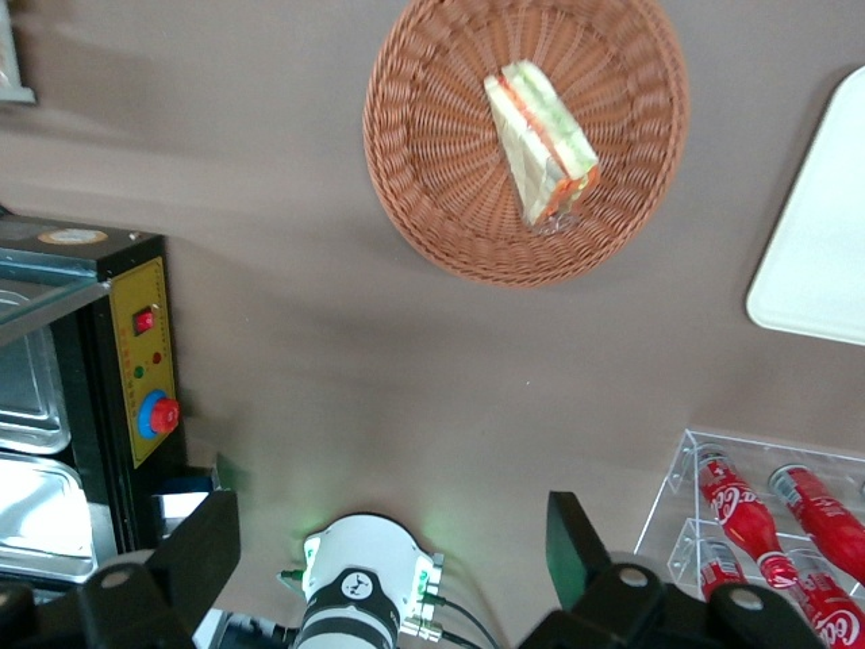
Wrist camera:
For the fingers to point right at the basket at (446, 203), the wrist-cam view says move up.
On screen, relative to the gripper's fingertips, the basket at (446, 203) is higher.
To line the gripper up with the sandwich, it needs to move 103 millimetres right.
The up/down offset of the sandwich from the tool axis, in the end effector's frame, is 165 millimetres up.
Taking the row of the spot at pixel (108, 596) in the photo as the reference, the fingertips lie above it.
